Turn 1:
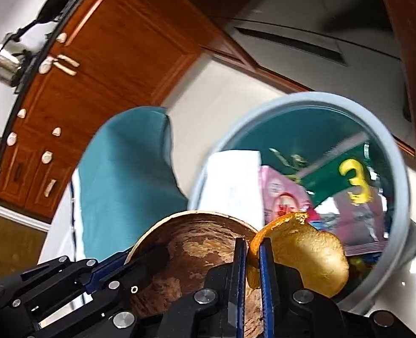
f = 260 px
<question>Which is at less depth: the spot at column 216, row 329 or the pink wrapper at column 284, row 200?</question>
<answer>The spot at column 216, row 329.</answer>
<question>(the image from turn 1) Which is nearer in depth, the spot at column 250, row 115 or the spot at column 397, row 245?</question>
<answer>The spot at column 397, row 245.</answer>
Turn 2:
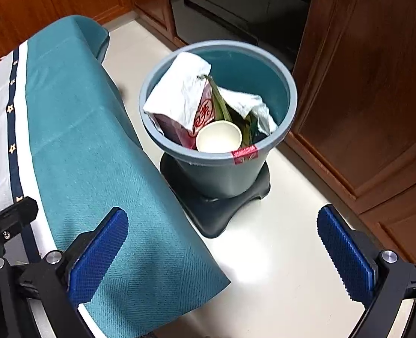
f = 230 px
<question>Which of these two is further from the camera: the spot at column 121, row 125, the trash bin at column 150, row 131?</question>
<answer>The trash bin at column 150, row 131.</answer>
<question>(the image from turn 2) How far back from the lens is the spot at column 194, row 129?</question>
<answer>Roughly 35.4cm.</answer>
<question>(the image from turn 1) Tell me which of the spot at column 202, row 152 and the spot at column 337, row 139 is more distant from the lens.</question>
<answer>The spot at column 202, row 152.</answer>
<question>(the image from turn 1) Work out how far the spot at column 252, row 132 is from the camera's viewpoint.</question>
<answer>Roughly 30.2cm.</answer>
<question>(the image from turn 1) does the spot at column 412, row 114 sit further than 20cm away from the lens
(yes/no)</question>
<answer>Yes.</answer>
